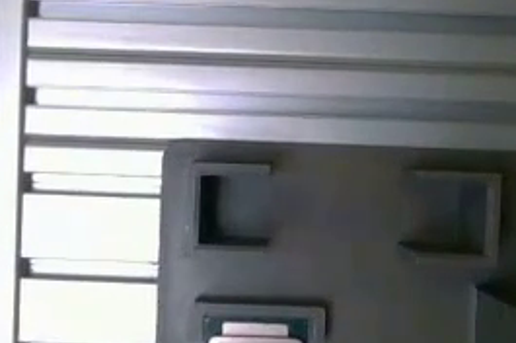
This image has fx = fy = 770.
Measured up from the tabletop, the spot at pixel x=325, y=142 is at 0.0 centimetres.
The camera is 35.3 centimetres above the tabletop.
